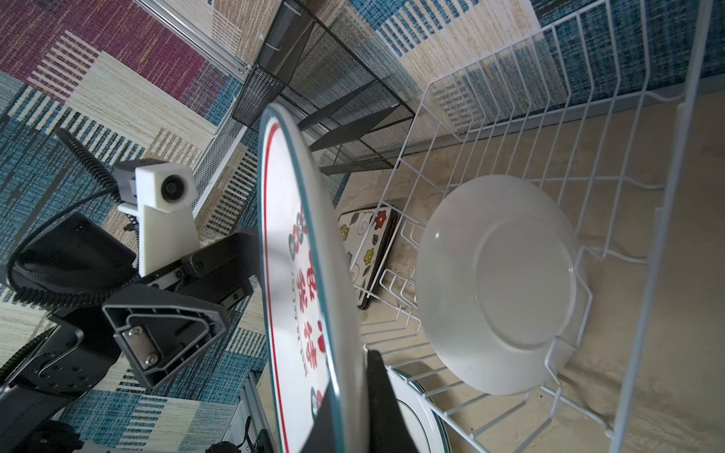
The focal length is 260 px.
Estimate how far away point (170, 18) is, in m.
0.62
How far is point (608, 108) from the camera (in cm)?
34.0
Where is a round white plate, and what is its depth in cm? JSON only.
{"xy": [499, 295], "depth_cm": 21.9}
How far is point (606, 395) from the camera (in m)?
0.24
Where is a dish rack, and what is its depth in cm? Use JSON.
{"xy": [529, 93], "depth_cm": 40.5}
